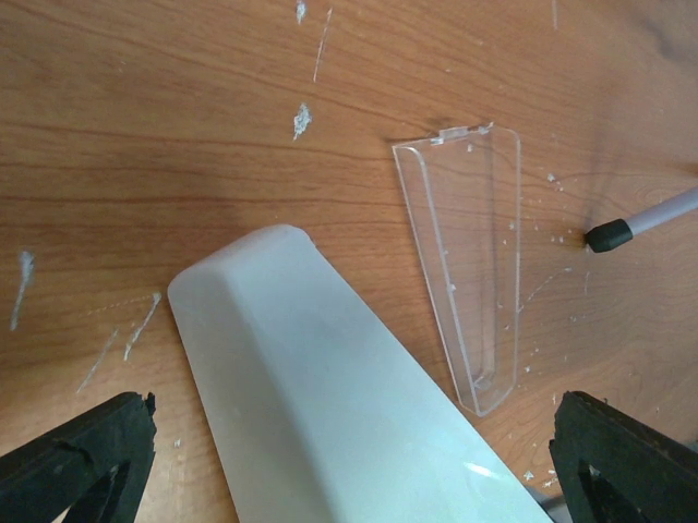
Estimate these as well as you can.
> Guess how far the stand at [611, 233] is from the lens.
29.8 cm
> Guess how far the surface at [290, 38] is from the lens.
14.8 cm
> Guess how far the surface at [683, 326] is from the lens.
50.7 cm
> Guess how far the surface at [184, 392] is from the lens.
13.0 cm
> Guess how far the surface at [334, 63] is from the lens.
16.0 cm
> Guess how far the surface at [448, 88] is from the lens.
20.4 cm
